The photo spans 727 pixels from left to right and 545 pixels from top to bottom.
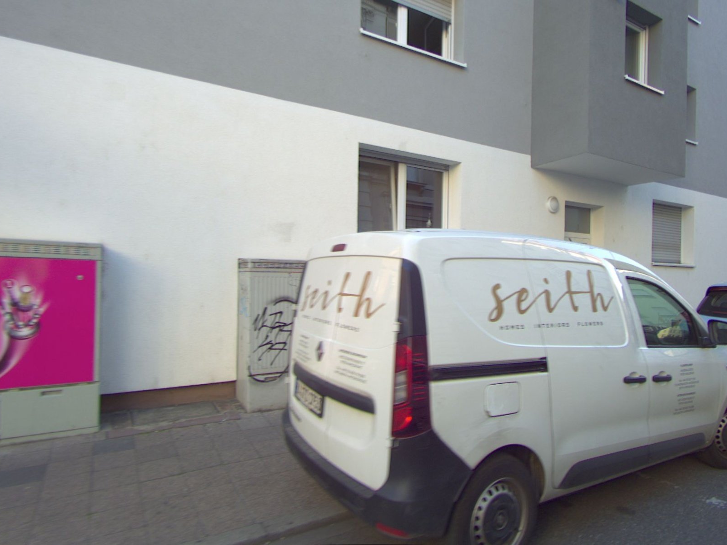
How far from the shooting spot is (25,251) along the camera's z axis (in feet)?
12.6

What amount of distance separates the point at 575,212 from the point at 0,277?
8832mm

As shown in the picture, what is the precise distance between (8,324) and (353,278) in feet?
10.4

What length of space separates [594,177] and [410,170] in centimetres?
351

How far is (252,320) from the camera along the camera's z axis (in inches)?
187

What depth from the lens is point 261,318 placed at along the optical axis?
187 inches

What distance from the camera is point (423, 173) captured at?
9209 mm

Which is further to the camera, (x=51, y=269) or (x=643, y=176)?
(x=643, y=176)

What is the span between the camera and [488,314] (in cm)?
234

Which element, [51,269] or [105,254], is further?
[105,254]

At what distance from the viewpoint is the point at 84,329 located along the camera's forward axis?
4021 millimetres

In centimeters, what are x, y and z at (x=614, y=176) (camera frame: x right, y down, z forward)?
(485, -178, 851)

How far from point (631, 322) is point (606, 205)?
656 cm

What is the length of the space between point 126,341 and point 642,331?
457 centimetres

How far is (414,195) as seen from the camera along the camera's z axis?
953cm

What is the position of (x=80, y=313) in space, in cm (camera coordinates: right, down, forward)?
(-249, 35, 400)

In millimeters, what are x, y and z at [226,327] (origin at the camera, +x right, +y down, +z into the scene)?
(-1543, 599, 5092)

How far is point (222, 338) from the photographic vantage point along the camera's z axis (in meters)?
5.05

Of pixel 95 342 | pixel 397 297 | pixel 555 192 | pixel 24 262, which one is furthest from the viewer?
pixel 555 192

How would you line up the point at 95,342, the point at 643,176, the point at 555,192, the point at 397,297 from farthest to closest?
the point at 643,176 > the point at 555,192 > the point at 95,342 > the point at 397,297

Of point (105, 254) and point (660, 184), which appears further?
point (660, 184)

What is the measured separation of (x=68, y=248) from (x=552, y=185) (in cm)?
714

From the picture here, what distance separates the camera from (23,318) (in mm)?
3779
